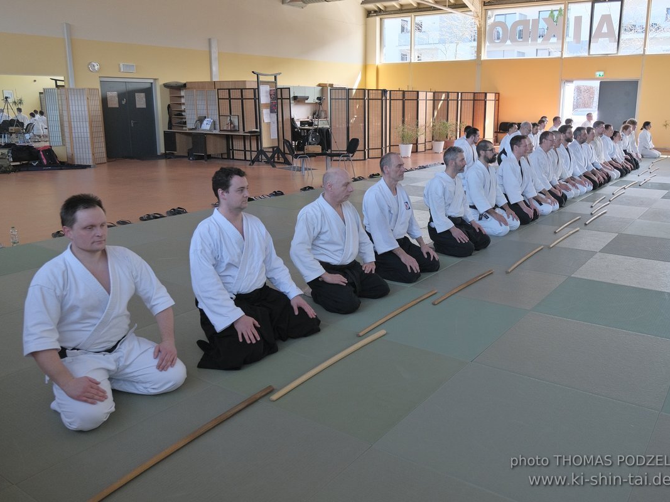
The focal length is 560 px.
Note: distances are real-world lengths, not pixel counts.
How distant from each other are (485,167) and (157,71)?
13.4 meters

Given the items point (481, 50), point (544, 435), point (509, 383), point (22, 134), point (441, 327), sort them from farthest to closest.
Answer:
point (481, 50) → point (22, 134) → point (441, 327) → point (509, 383) → point (544, 435)

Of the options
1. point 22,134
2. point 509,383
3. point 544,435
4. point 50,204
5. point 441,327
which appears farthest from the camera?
point 22,134

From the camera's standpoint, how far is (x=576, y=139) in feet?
35.0

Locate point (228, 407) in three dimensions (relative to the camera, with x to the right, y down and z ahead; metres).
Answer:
(-0.60, 0.88, 3.13)

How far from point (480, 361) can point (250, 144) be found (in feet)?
44.7

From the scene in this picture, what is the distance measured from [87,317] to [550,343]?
3001 millimetres

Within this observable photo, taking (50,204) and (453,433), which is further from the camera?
(50,204)

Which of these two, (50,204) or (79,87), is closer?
(50,204)

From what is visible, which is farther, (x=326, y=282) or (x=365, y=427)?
(x=326, y=282)

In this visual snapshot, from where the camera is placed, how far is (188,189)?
1125 cm

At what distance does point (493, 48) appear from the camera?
22.3 m

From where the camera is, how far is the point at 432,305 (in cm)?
470

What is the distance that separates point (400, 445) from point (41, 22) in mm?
15438

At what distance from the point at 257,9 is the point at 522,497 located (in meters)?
20.1

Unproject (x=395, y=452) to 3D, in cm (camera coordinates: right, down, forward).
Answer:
(30, 98, 271)

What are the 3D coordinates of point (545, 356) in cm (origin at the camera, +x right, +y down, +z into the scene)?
(141, 71, 370)

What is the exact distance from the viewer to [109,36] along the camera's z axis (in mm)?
15717

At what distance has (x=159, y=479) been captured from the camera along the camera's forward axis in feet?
8.31

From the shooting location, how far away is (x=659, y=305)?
4.65 meters

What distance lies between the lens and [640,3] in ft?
61.7

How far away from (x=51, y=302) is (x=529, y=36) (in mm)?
22174

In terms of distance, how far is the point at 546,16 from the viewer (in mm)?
20702
